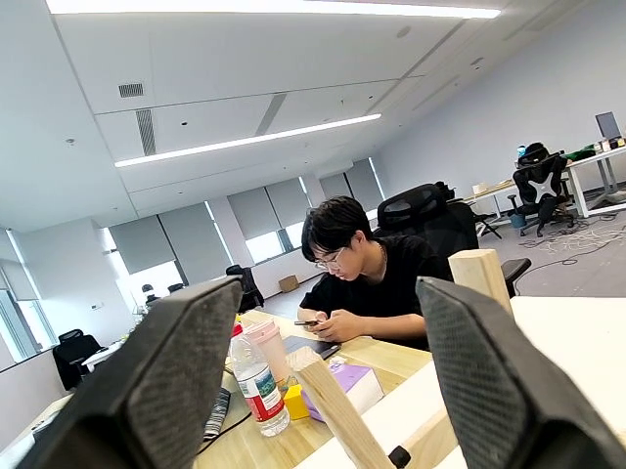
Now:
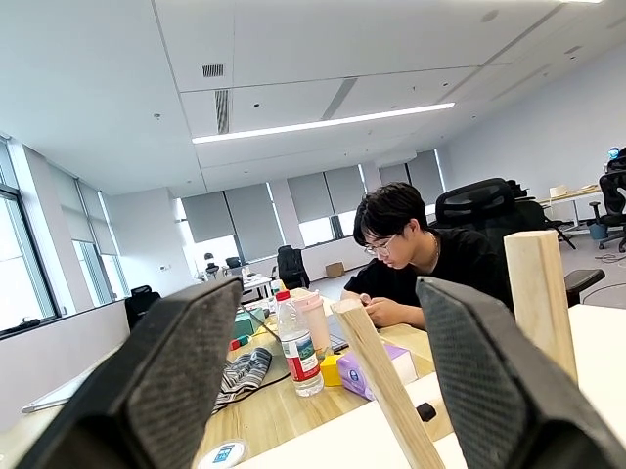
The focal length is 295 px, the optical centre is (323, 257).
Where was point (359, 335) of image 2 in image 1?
[320, 392]
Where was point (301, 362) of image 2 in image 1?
[263, 399]
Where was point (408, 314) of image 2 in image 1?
[365, 325]
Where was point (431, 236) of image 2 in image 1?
[377, 245]
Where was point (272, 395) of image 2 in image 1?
[235, 440]
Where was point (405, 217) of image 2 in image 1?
[350, 229]
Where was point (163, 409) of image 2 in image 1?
on the gripper
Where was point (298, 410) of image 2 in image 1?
[265, 454]
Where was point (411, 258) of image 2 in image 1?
[361, 268]
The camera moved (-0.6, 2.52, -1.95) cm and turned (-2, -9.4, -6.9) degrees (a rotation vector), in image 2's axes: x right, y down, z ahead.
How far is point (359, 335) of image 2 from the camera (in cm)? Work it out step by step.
Match in image 1: (320, 392)
Lens distortion: small
With the camera's turn undone = (320, 392) rotated by (2, 9.4, 6.9) degrees = (353, 382)
Disparity in y = 382 − 335 = 47 px
Pixels from centre = 382 − 257 = 125 px
Depth = (focal length × move down − pixels from centre × move ahead) ÷ disparity = (295 × 2.52 − 125 × (-1.95)) ÷ 47 = (743.4 − (-243.75)) ÷ 47 = 987.15 ÷ 47 = 21.0 cm
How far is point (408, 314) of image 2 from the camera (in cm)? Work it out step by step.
Match in image 1: (365, 325)
Lens distortion: small
With the camera's turn undone = (365, 325) rotated by (2, 9.4, 6.9) degrees = (407, 324)
Disparity in y = 324 − 314 = 10 px
Pixels from centre = 324 − 257 = 67 px
Depth = (focal length × move down − pixels from centre × move ahead) ÷ disparity = (295 × 2.52 − 67 × (-1.95)) ÷ 10 = (743.4 − (-130.65)) ÷ 10 = 874.05 ÷ 10 = 87.4 cm
